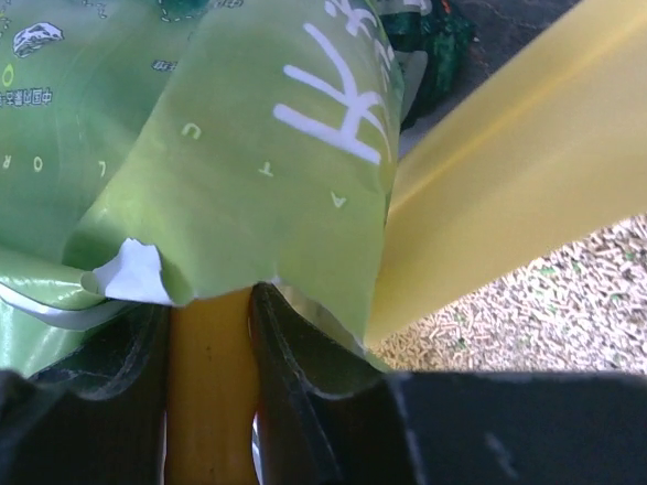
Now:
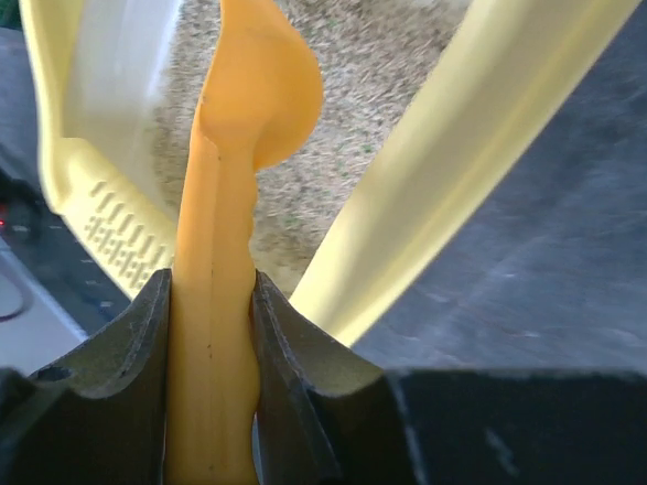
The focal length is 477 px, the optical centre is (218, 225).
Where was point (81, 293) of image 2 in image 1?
hidden
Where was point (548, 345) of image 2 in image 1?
out of view
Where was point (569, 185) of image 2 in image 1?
out of view
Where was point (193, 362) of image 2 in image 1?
moved
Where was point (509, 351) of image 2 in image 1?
out of view
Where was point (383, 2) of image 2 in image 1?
out of view
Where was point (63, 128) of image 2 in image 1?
hidden
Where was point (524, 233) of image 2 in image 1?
out of view
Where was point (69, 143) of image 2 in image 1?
hidden
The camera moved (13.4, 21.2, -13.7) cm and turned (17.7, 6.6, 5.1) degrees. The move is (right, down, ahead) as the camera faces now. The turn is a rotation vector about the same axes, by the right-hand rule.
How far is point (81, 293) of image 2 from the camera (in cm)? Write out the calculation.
Same point in image 1: hidden, so can't triangulate
Estimated depth ≈ 56.2 cm
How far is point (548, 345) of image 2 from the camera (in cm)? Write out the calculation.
Same point in image 1: out of view, so can't triangulate
Estimated depth ≈ 27.8 cm
